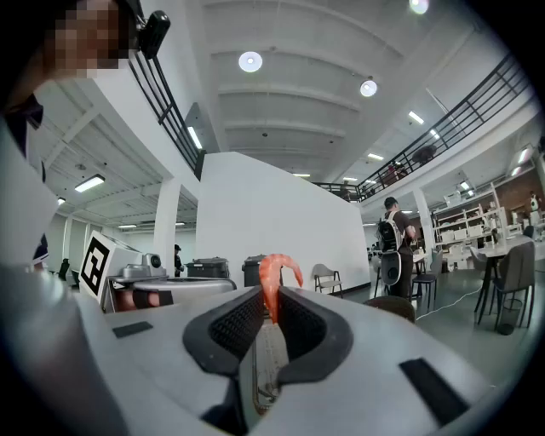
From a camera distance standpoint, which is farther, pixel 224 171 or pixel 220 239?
pixel 224 171

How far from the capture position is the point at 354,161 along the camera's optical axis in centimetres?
486.8

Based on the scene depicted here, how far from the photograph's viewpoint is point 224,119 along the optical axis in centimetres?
365.4

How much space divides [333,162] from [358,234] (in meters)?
4.798

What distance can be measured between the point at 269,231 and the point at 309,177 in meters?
5.816

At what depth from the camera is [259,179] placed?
8.846ft

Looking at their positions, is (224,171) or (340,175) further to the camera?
(340,175)

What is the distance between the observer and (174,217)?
1605mm

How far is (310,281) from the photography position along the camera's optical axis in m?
2.397

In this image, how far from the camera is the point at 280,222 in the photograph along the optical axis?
256.8cm

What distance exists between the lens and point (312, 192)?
2.831 metres

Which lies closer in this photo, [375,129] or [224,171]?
[224,171]

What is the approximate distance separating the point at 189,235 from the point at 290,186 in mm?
3630

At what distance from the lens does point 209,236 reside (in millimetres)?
2320

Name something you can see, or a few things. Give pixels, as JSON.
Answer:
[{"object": "small curled orange-pink shrimp", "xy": [274, 282]}]

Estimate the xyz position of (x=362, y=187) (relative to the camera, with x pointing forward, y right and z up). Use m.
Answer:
(4.854, 3.907, 1.523)

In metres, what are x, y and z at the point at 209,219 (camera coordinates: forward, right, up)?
(2.389, -1.234, 0.067)

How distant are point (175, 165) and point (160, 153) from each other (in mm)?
379
